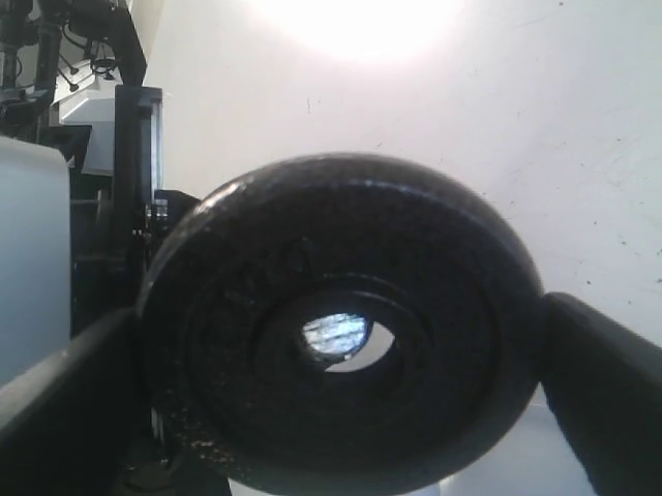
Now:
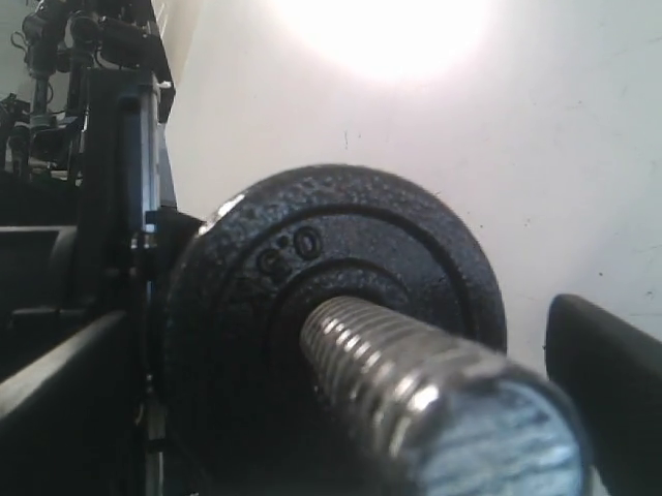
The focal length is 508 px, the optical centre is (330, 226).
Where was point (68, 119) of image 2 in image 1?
[38, 92]
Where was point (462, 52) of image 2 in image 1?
[397, 31]
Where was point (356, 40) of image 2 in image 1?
[315, 19]
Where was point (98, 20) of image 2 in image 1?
out of view
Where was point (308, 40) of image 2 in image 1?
[274, 17]
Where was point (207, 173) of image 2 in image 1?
[184, 140]
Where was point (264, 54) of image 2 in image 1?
[234, 29]
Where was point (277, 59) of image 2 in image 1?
[247, 34]
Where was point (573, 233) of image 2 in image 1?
[469, 166]
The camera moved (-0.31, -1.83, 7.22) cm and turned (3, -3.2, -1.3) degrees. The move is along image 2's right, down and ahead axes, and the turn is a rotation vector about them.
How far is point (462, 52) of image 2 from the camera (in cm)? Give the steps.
Same point in image 1: (397, 31)
Lens distortion: small
Corrected for the turn = (397, 31) rotated by (-3, 3.2, 1.3) degrees = (429, 61)
Shift in x = 429 − 462 = -33 px
Pixels from centre = 429 − 330 = 99 px
Depth = (focal length × move right − pixels from centre × move ahead) / shift = (508 × (-0.31) − 99 × 7.22) / (-33) = (-157.48 − 714.78) / (-33) = -872.26 / (-33) = 26.4 cm
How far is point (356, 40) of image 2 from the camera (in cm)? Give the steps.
Same point in image 1: (315, 19)
Lens distortion: small
Corrected for the turn = (315, 19) rotated by (-3, 3.2, 1.3) degrees = (348, 49)
Shift in y = 49 − 40 = 9 px, too small to triangulate
Estimated depth ≈ 36.8 cm
